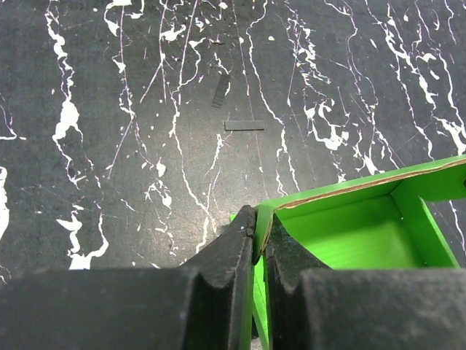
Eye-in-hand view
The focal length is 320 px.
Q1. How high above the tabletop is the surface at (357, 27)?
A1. Around 0.0 in.

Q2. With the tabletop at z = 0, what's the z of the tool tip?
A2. Around 2.6 in.

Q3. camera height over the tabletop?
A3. Around 8.3 in.

